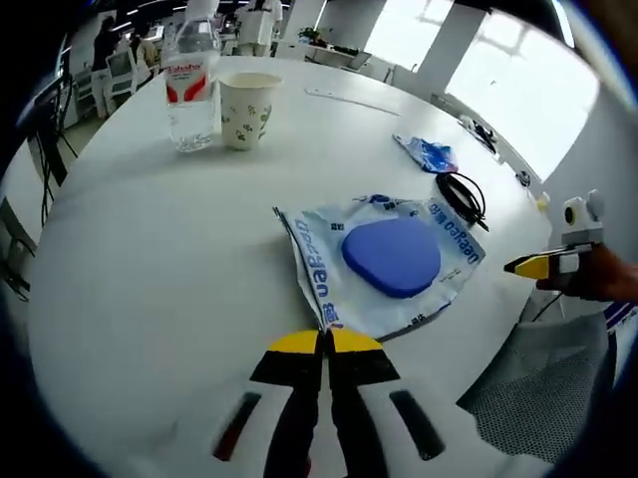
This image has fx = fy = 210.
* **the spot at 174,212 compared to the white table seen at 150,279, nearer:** the white table seen at 150,279
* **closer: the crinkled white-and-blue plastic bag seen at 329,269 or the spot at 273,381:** the spot at 273,381
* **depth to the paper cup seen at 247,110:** 7 in
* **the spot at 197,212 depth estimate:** 6 in
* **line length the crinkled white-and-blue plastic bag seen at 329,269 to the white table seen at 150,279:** 5 in
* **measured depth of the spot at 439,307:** 6 in
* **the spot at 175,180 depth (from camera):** 6 in
